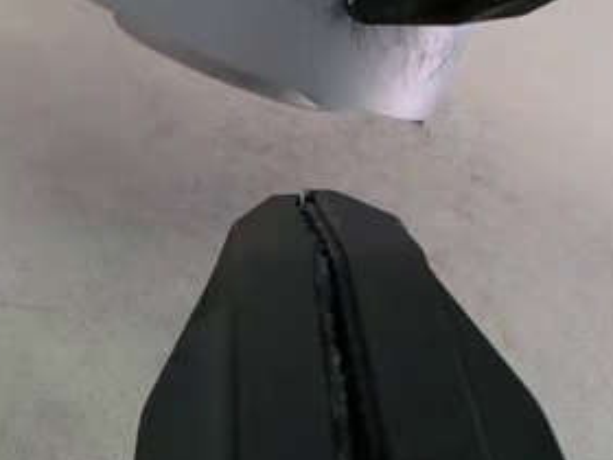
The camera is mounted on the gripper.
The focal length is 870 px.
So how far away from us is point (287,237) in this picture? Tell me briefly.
The depth is 82mm.
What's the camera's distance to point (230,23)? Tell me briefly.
I'd say 152mm.
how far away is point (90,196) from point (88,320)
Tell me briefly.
Approximately 43mm.
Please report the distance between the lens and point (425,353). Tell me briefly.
Maybe 70mm.
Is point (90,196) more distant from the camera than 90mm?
yes
